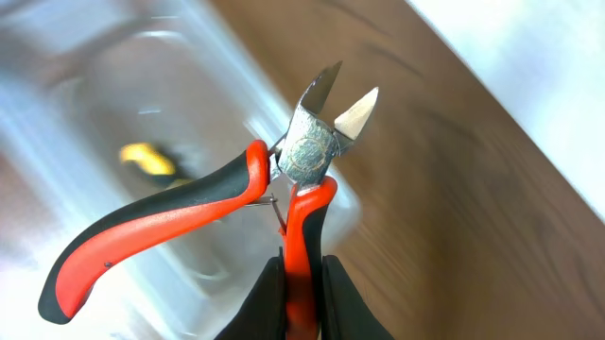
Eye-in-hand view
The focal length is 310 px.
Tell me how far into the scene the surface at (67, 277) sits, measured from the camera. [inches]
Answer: Approximately 3.7 in.
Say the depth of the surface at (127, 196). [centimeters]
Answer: Somewhere near 32.8 cm.
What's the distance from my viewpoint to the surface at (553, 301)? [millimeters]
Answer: I'd estimate 397 mm.
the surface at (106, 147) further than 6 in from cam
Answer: yes
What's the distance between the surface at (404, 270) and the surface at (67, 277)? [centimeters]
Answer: About 35.1 cm.
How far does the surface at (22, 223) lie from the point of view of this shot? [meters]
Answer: The camera is 0.309 m from the surface at (22, 223).
